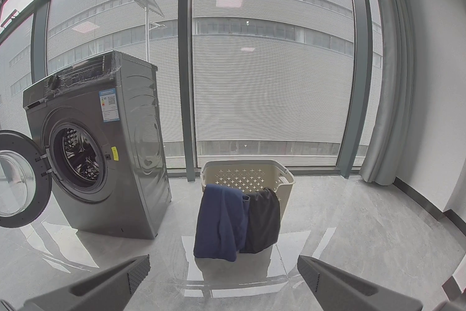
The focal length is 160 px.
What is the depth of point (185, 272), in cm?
62.2
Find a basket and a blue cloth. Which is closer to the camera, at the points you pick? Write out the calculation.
Basket: pixel (247, 175), depth ≈ 83.3 cm
Blue cloth: pixel (222, 225), depth ≈ 57.9 cm
Comparison: 57.9 < 83.3
Answer: blue cloth
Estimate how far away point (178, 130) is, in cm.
127.8
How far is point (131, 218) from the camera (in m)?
0.690
